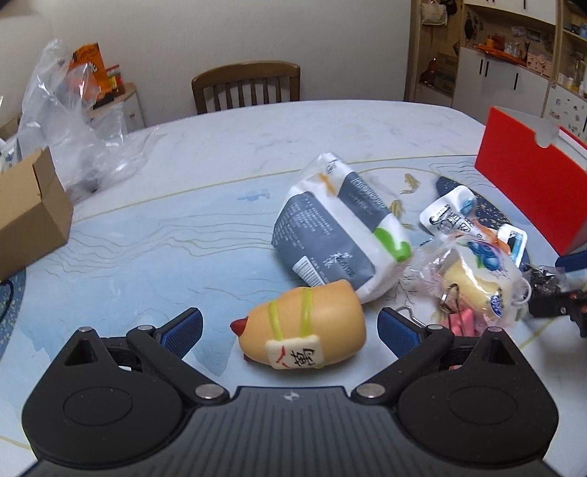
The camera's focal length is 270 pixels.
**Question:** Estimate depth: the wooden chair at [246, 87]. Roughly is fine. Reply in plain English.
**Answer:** Maybe 104 cm.

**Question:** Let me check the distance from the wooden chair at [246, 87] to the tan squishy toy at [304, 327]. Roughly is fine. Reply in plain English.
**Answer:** I get 118 cm.

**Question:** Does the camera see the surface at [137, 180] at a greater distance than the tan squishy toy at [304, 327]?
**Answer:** Yes.

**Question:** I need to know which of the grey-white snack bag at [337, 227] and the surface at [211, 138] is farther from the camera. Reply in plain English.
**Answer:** Looks like the surface at [211, 138].

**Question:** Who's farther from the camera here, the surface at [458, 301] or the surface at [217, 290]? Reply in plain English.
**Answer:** I'd go with the surface at [217, 290].

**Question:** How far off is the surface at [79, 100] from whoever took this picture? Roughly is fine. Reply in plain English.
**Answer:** Maybe 37 cm.

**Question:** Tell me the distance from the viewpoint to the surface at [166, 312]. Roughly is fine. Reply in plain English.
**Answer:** It's 20 cm away.

